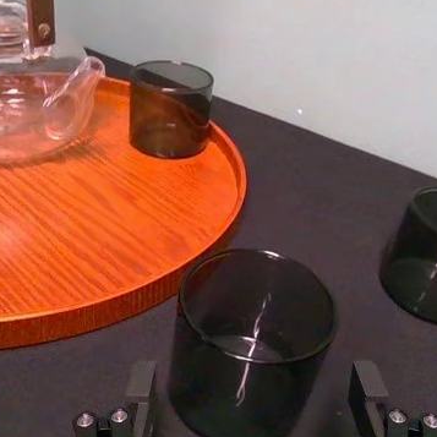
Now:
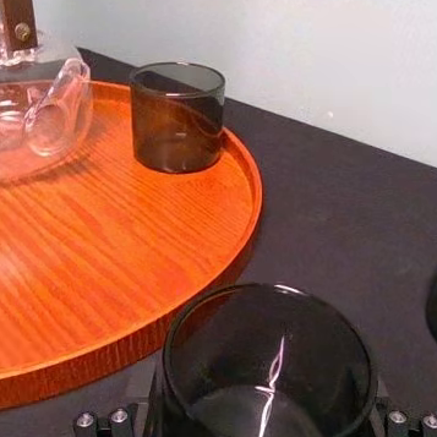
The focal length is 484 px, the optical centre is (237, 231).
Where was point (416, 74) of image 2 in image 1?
[374, 79]
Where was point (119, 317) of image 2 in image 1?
[135, 273]
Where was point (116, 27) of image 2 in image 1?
[101, 22]
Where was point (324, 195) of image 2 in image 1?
[296, 180]
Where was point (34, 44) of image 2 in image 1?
[52, 42]
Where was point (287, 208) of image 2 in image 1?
[265, 190]
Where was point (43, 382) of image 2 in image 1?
[83, 318]
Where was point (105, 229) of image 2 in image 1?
[113, 204]
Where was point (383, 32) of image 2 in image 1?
[347, 42]
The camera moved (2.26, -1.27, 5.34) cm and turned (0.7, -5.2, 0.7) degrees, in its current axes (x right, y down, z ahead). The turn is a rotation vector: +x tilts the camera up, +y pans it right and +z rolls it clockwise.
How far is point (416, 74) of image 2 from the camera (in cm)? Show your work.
In image 1: (374, 79)
Lens distortion: small
Corrected for the turn = (374, 79) rotated by (-0.7, 5.2, -0.7) degrees = (420, 79)
Disparity in y = 79 - 74 = 5 px, too small to triangulate
Estimated depth ≈ 38.5 cm
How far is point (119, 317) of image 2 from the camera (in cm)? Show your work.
In image 1: (135, 273)
Lens distortion: small
Corrected for the turn = (135, 273) rotated by (-0.7, 5.2, -0.7) degrees = (181, 279)
Disparity in x = 181 - 119 = 62 px
Pixels from centre = 181 - 237 = -56 px
Depth = (focal length * move right - pixels from centre * move ahead) / disparity = (484 * 2.26 - (-56) * 5.34) / 62 = (1093.84 - (-299.04)) / 62 = 1392.88 / 62 = 22.5 cm
